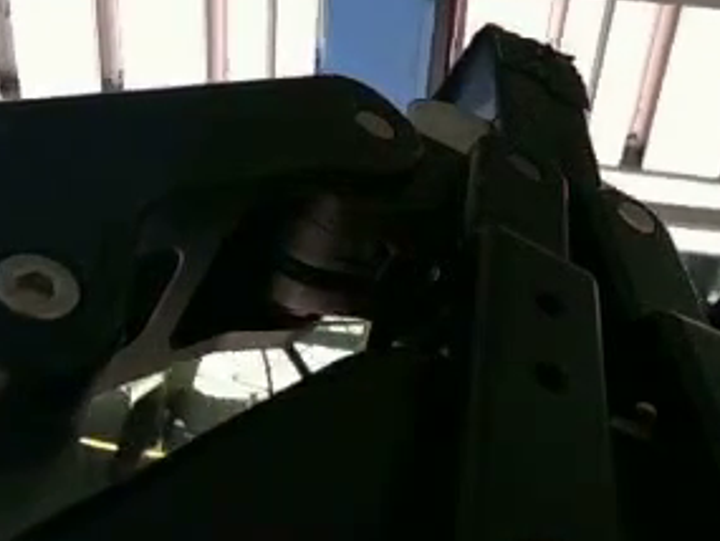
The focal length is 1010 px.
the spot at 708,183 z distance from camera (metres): 0.381
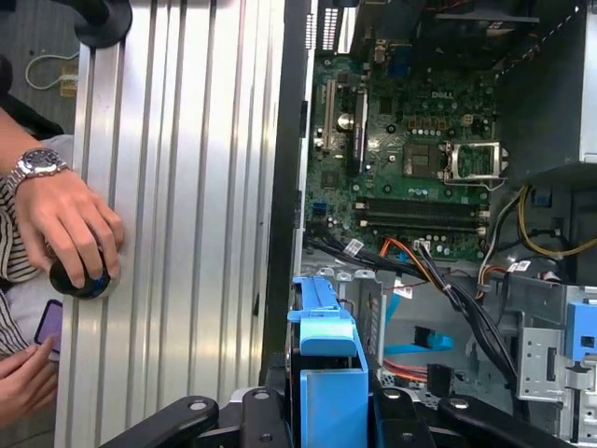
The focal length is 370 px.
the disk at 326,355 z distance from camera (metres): 0.118
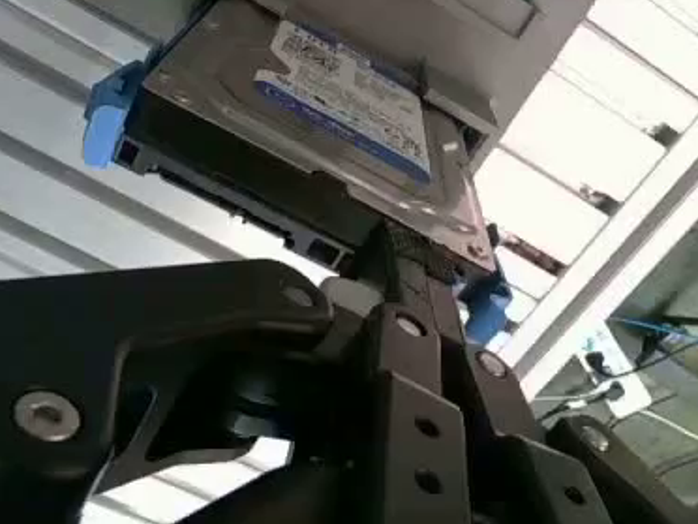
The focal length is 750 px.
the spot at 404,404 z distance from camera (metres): 0.094
